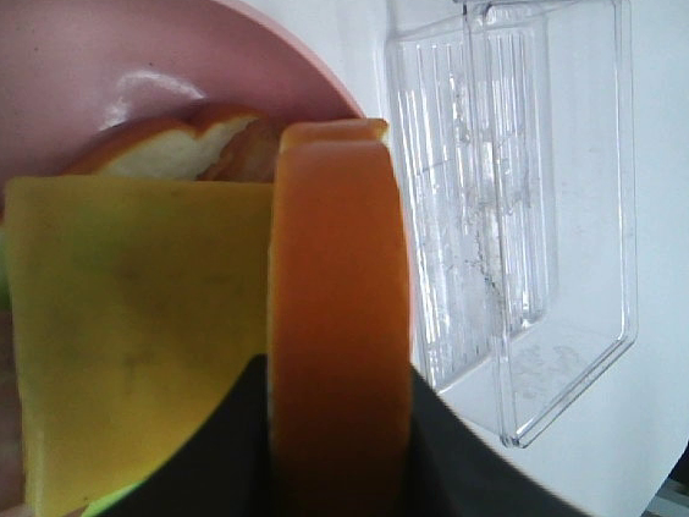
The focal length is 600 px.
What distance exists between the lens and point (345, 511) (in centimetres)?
8.1

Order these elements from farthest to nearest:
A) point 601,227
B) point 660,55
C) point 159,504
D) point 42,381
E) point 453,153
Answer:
point 660,55, point 601,227, point 453,153, point 42,381, point 159,504

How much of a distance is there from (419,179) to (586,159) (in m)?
0.135

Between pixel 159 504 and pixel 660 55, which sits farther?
pixel 660 55

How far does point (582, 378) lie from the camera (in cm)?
31.6

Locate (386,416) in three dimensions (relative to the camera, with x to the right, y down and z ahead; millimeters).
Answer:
(5, 20, 79)

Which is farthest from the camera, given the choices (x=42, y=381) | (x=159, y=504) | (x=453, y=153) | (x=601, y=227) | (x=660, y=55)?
(x=660, y=55)

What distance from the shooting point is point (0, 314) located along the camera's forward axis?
13.3cm

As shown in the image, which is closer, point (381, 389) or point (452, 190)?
point (381, 389)

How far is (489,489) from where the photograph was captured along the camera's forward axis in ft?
0.243

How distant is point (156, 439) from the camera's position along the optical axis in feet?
0.511

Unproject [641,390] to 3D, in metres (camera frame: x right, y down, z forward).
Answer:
(0.246, 0.109, 0.517)

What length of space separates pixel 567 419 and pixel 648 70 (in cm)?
25.9

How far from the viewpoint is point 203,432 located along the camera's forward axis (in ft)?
0.289

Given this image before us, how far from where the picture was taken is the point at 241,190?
164 millimetres

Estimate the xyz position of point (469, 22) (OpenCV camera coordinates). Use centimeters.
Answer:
(4.5, -8.4, 21.6)

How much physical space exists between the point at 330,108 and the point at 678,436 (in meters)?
0.566

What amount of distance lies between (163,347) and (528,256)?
25.6 centimetres

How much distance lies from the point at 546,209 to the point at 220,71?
244mm

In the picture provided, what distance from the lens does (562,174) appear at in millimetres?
374

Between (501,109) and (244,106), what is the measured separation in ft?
0.579

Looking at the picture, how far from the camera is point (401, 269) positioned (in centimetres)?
7.9

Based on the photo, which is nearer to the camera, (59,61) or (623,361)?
(59,61)
